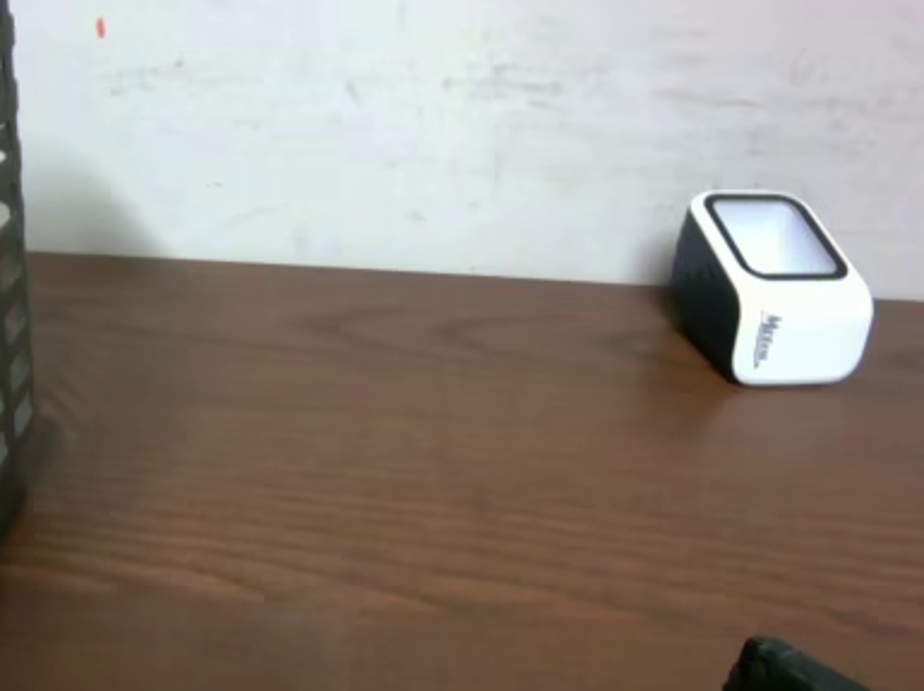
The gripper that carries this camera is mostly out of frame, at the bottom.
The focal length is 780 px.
Checking alignment with the white scanner near x=774, y=289: does the arm go left or right?
Right
Ignoring left-right and up-down, how far ahead of the fingers along the tool axis is the white scanner near x=774, y=289?
Around 0.368 meters
